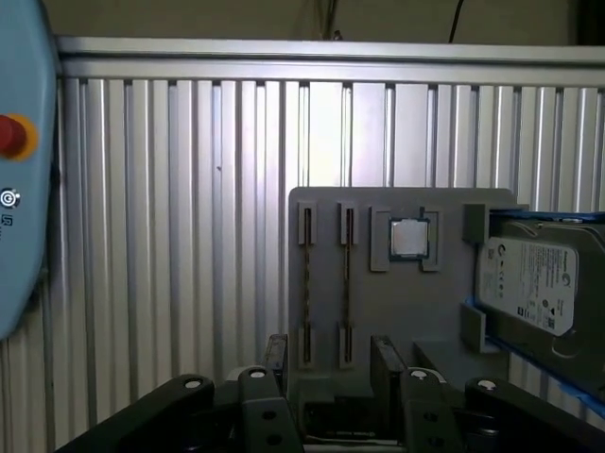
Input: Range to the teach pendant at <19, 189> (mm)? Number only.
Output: 299
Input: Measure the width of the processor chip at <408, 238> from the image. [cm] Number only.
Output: 3.3
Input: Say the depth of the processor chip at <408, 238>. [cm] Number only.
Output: 32.8
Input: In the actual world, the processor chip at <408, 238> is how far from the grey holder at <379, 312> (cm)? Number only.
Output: 7.4
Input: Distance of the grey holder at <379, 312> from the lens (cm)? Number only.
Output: 34.3
